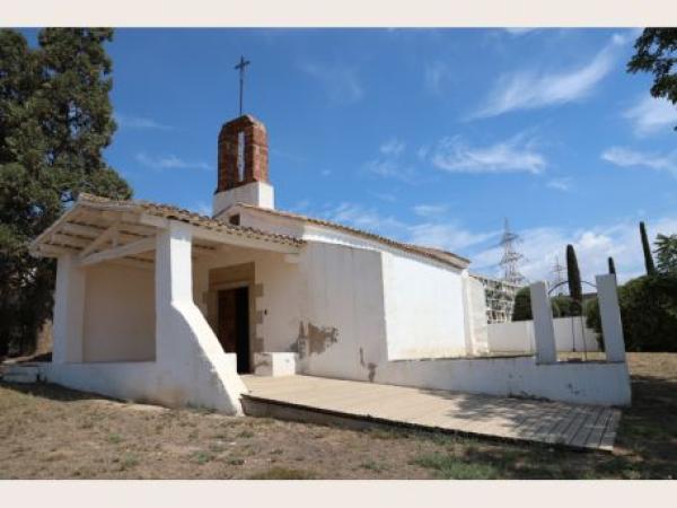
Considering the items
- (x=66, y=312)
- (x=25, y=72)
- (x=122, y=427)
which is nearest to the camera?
(x=122, y=427)

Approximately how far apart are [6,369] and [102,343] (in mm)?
2029

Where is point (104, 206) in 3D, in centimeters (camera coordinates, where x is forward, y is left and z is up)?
(873, 397, 81)

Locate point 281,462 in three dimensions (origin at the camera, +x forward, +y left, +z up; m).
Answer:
(4.86, 0.54, -1.97)

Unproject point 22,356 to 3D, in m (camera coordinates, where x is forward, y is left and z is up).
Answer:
(15.87, 9.76, -3.15)

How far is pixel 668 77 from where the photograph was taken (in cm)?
810

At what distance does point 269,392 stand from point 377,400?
5.33 ft

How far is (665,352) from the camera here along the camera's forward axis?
645 inches

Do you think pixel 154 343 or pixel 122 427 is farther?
pixel 154 343

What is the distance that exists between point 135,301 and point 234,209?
3337mm

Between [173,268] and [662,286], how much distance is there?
27.1ft

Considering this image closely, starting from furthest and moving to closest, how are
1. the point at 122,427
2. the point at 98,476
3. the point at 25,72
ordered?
the point at 25,72, the point at 122,427, the point at 98,476

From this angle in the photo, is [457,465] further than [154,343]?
No

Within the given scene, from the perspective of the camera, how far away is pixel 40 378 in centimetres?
1095

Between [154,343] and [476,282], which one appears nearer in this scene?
[154,343]

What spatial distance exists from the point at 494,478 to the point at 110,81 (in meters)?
17.3

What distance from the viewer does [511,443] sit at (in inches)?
205

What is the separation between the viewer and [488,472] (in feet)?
14.0

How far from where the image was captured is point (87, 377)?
32.3 feet

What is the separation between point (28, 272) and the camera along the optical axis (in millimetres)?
15008

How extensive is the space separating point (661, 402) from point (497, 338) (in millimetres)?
14591

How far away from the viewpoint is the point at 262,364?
394 inches

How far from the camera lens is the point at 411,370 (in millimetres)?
9055
